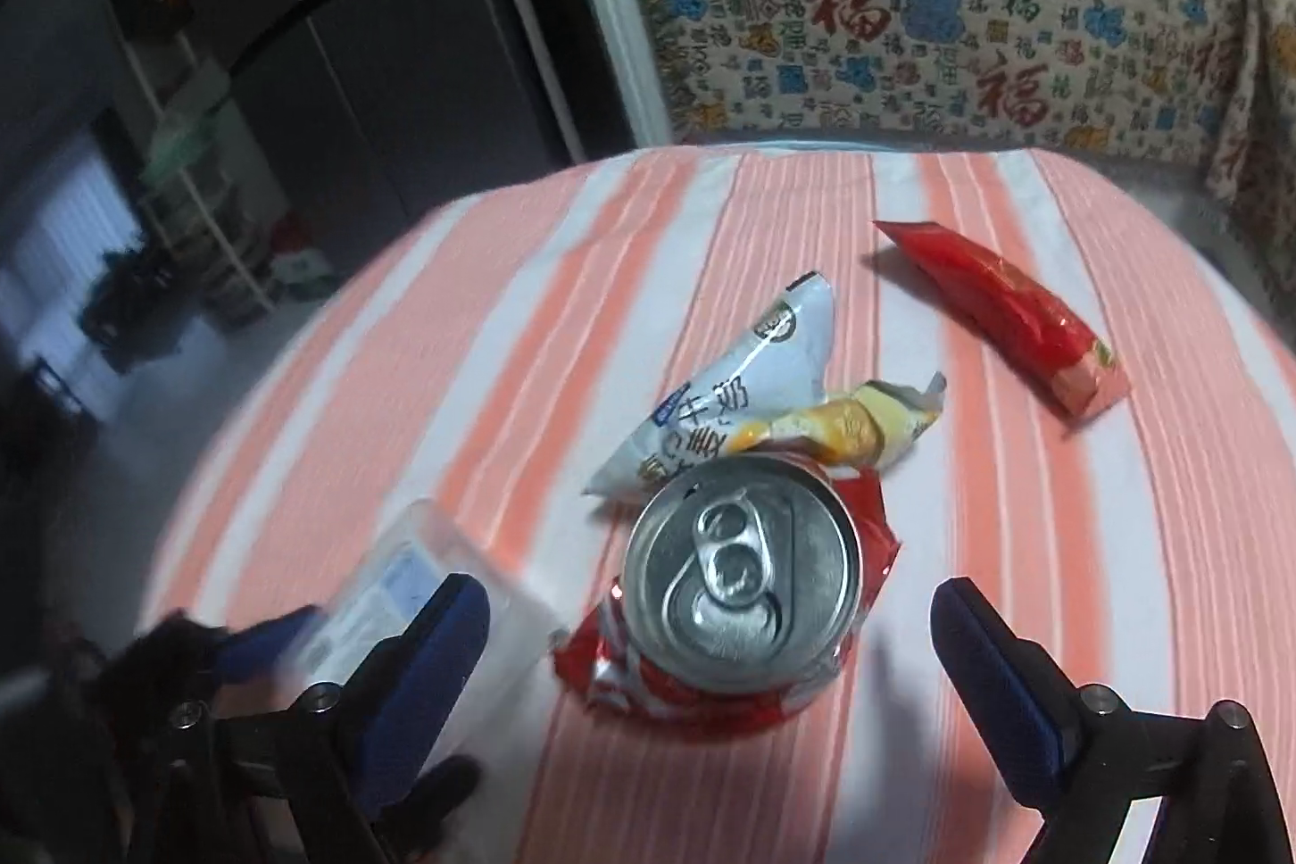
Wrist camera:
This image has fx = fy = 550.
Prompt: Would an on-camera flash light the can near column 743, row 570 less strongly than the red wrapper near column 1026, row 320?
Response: no

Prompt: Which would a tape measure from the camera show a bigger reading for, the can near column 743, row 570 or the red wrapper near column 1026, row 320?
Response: the red wrapper

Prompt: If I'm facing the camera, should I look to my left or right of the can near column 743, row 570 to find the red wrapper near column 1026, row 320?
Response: left

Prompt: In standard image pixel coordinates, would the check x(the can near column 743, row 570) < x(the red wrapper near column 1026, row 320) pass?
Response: yes

